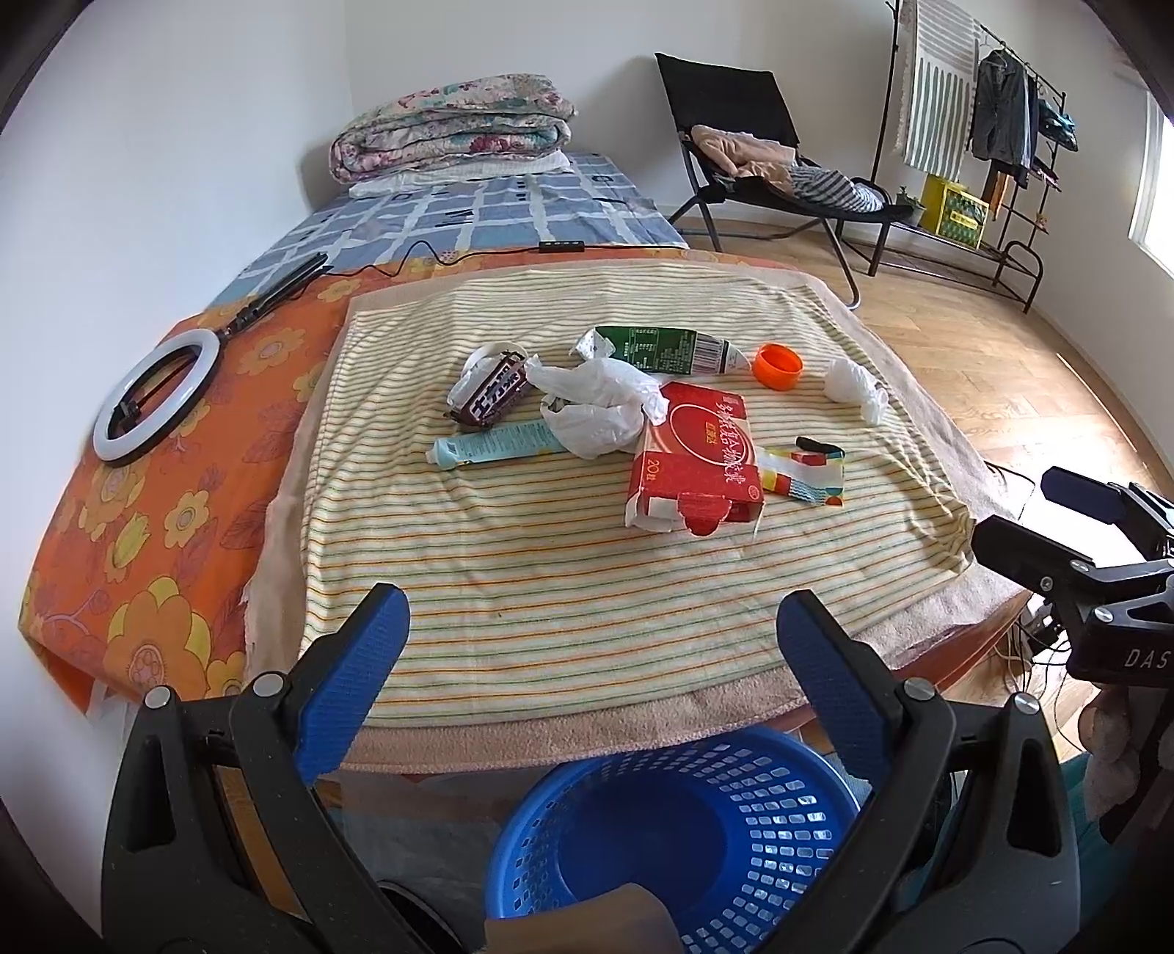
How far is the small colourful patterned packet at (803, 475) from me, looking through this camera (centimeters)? roughly 31.3 cm
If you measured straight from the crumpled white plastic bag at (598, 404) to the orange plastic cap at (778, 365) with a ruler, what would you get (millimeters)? roughly 218 mm
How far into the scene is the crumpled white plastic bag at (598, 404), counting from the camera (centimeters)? roughly 30.6 cm
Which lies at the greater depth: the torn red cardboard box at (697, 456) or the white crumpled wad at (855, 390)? the white crumpled wad
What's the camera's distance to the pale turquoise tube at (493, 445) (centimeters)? roughly 32.3 cm
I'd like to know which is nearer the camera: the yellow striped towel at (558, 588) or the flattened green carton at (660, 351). the yellow striped towel
